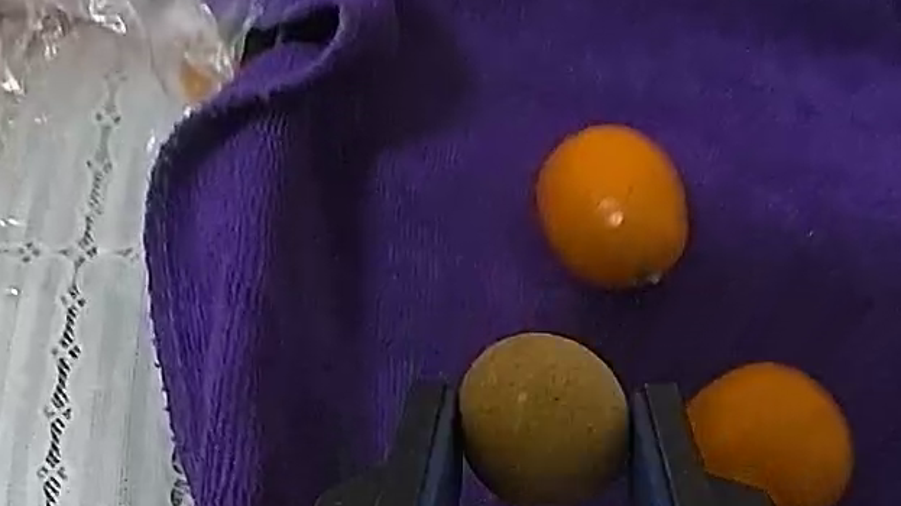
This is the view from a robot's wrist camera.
Q1. How wide is the oval orange fruit at 615,214, for grasping purposes (millimeters)? Answer in JSON.
A1. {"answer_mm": 31}

Q2. Depth to the oval orange fruit at 615,214, please. Answer in millimeters. Answer in JSON.
A2. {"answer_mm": 182}

Q3. Find the depth of the purple towel at 881,142. Answer in millimeters. Answer in JSON.
A3. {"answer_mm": 254}

